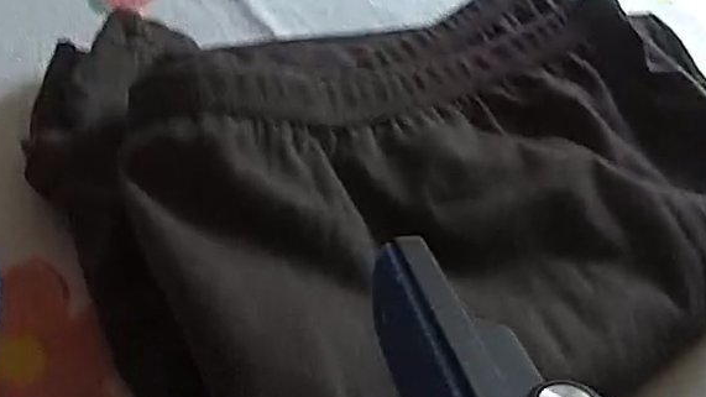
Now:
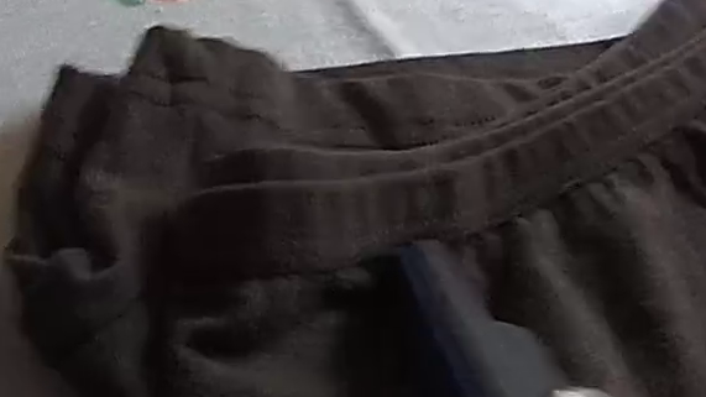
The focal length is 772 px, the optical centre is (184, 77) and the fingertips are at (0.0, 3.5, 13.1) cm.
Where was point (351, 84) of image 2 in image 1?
[238, 50]
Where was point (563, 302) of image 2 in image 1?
[382, 184]
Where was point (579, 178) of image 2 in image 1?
[397, 111]
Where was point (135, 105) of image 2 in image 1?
[102, 46]
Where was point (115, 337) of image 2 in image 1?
[84, 175]
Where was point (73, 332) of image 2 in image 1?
[60, 173]
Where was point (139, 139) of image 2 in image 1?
[104, 64]
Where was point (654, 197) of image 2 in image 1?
[457, 129]
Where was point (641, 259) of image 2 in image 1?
[446, 165]
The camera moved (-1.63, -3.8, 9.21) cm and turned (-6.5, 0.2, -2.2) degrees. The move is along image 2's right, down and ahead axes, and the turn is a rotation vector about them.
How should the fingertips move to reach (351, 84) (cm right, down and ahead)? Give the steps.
Same point in image 1: (238, 50)
Lens distortion: small
With the camera's turn undone = (238, 50) rotated by (6.5, -0.2, 2.2) degrees = (239, -36)
Parallax in y = -36 − 84 = -120 px
Pixels from centre = -36 − 77 = -113 px
Depth = (focal length × move down − pixels from centre × move ahead) / parallax = (772 × (-3.8) − (-113) × 9.21) / (-120) = (-2933.6 − (-1040.73)) / (-120) = -1892.87 / (-120) = 15.8 cm
Right of the camera = (x − centre x) × depth / focal length = (351 − 184) × 15.8 / 772 = 3.4 cm
Down from the camera = (y − centre y) × depth / focal length = (84 − 77) × 15.8 / 772 = 0.1 cm
From the fingertips = (right, down, depth) − fingertips = (3.4, 0.1, 15.8) − (0.0, 3.5, 13.1) = (3.4, -3.4, 2.7) cm
Between the fingers? no
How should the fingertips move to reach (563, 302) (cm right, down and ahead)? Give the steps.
Same point in image 1: (382, 184)
Lens distortion: too large to triangulate
Estimated depth ≈ 12.4 cm
Right of the camera ≈ 6.9 cm
Down from the camera ≈ 4.1 cm
From the fingertips = (right, down, depth) − fingertips = (6.9, 4.1, 12.4) − (0.0, 3.5, 13.1) = (6.9, 0.6, -0.7) cm
Between the fingers? no
